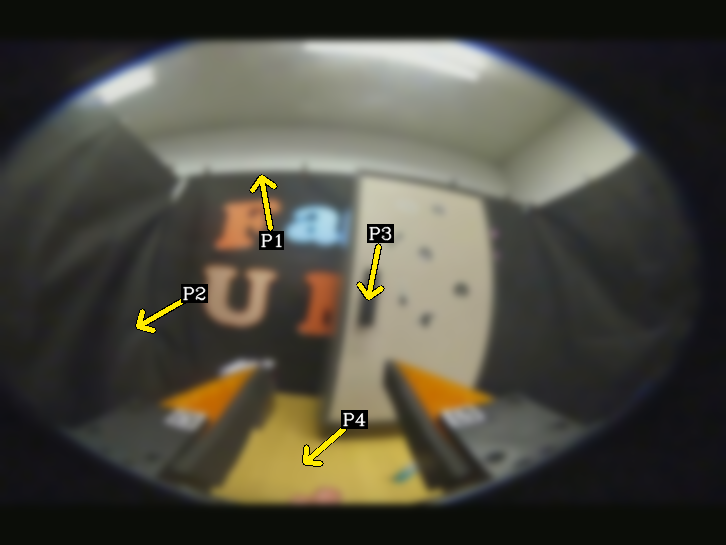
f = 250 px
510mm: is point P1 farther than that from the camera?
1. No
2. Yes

2.

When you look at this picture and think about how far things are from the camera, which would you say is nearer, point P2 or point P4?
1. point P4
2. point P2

1.

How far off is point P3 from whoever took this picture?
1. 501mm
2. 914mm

1.

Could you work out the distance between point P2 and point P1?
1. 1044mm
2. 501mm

1.

